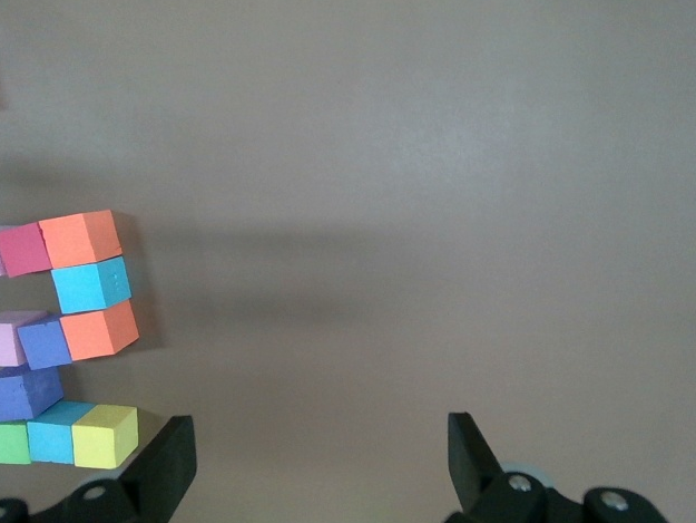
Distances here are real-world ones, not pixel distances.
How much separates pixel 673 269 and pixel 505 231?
0.221 meters

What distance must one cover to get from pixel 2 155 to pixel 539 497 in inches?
28.48

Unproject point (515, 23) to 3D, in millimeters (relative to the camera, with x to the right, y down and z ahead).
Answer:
(198, -281, 506)

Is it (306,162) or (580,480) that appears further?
(580,480)

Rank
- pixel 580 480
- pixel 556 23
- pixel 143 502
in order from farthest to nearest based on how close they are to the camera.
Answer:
pixel 580 480, pixel 556 23, pixel 143 502

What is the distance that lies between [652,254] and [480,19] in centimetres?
36.3

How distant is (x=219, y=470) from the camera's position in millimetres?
642

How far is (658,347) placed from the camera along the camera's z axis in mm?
563

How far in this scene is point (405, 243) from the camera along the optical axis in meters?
0.561

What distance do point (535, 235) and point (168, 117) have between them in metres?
0.494

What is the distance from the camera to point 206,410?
2.051 feet

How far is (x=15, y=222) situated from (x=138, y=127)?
22.5 cm

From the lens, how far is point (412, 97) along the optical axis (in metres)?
0.529

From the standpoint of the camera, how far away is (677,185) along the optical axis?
525 mm

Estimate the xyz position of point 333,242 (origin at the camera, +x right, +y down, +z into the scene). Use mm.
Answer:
(-19, -25, 568)

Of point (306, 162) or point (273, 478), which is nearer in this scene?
point (306, 162)

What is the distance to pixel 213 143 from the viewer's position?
0.555 meters

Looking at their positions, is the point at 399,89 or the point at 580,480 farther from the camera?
the point at 580,480

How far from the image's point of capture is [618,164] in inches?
20.70

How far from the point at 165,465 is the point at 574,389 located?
59.4cm

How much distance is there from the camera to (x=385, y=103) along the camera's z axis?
1.745 ft

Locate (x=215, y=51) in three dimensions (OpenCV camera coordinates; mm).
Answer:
(-165, -260, 534)

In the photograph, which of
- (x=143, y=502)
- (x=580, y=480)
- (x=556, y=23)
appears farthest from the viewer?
(x=580, y=480)
